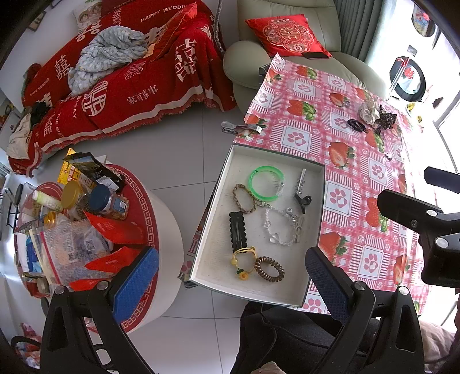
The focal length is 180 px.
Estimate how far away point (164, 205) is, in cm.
79.5
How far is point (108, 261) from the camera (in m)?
0.35
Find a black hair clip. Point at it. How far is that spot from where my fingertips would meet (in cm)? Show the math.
Where the fingertips would meet: pixel (231, 243), depth ≈ 13.1 cm
Black hair clip: pixel (237, 220), depth ≈ 33.6 cm
Forward = object depth - fingertip depth = 33.6 - 13.1 = 20.5 cm
Right of the fingertips ≈ 1.0 cm
Down from the fingertips ≈ 1.0 cm
Total distance = sqrt(forward^2 + right^2 + down^2) = sqrt(20.5^2 + 1.0^2 + 1.0^2) = 20.5 cm
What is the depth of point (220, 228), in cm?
33.9
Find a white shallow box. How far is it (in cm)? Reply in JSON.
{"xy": [213, 270], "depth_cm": 31.3}
